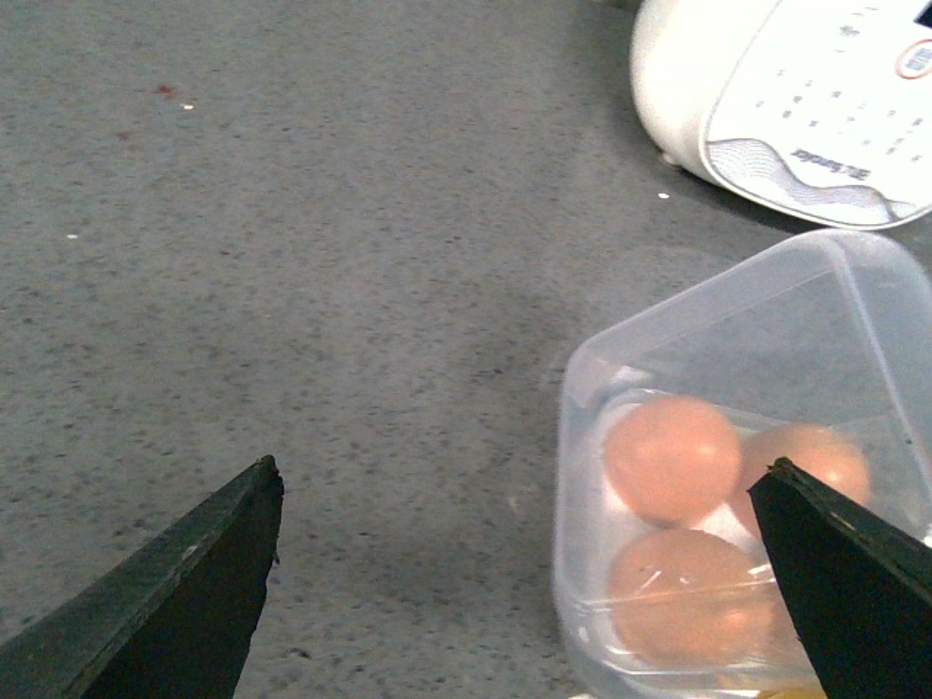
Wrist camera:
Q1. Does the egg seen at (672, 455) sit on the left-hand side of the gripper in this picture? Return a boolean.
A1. false

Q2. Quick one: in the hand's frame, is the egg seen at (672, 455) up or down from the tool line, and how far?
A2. down: 45mm

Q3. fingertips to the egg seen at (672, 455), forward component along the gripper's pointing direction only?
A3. 62mm

